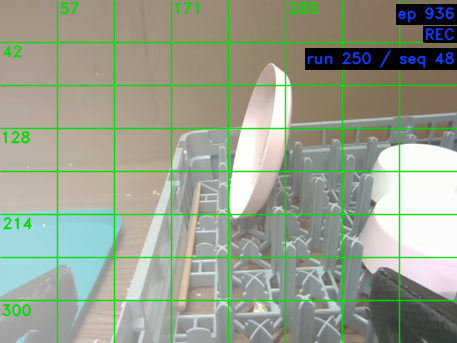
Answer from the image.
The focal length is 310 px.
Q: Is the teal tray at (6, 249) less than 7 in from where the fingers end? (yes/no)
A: no
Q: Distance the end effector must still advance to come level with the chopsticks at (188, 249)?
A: 8.3 in
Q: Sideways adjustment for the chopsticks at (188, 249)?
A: left: 1.5 in
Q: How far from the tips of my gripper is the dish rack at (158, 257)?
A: 6.6 in
